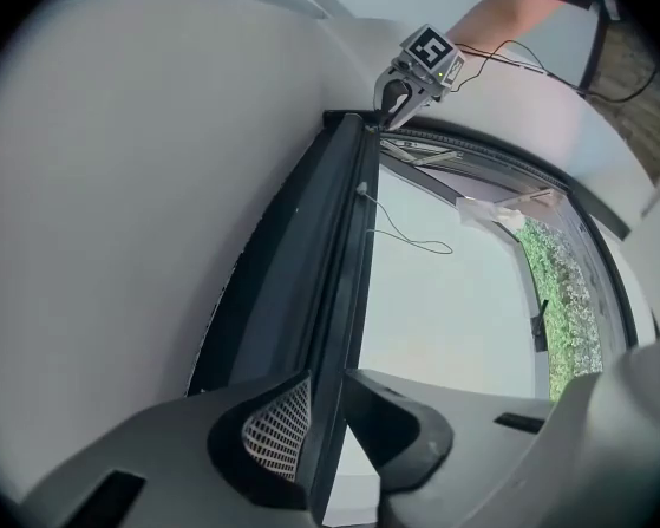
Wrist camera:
**The surface at (361, 232) — depth? Round it.**
8 inches

**30 inches — is the surface at (372, 336) closer than that to the camera? Answer yes or no.**
yes

**distance from camera to the surface at (278, 233)? Round it.**
8 inches

**Who is nearer to the camera, the surface at (351, 195) or the screen housing seen at (309, 261)?**
the screen housing seen at (309, 261)

**Depth of the surface at (240, 299) from the viewer? Round it.**
7 inches

**Next, the distance between the screen housing seen at (309, 261) and the surface at (361, 232). Round it.**
3 inches

**i need the depth for the surface at (326, 282)
Round it.**
7 inches

